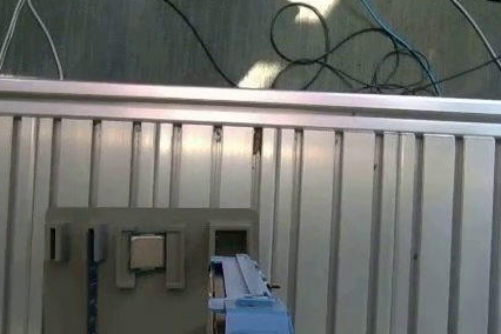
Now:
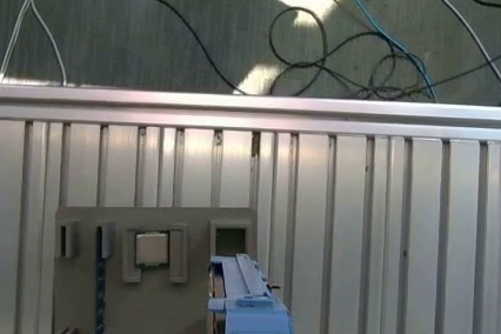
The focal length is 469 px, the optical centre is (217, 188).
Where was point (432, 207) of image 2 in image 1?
[444, 207]
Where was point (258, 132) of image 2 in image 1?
[260, 128]
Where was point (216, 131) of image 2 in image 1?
[216, 126]
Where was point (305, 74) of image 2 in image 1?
[306, 71]
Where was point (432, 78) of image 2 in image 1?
[436, 75]
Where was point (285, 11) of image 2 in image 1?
[286, 7]
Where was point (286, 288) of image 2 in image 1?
[290, 291]
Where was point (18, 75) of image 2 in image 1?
[13, 73]
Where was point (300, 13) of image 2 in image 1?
[302, 9]
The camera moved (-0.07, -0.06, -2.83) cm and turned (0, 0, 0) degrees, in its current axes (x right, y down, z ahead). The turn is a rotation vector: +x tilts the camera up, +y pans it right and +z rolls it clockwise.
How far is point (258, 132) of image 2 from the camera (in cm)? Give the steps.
Same point in image 1: (260, 128)
Lens distortion: small
Corrected for the turn = (260, 128) rotated by (0, 0, 0) degrees = (260, 128)
Disparity in y = 128 - 132 = -4 px, too small to triangulate
Depth ≈ 49.4 cm
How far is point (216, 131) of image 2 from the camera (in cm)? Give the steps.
Same point in image 1: (216, 126)
Lens distortion: small
Corrected for the turn = (216, 126) rotated by (0, 0, 0) degrees = (216, 126)
Disparity in y = 126 - 131 = -5 px, too small to triangulate
Depth ≈ 49.6 cm
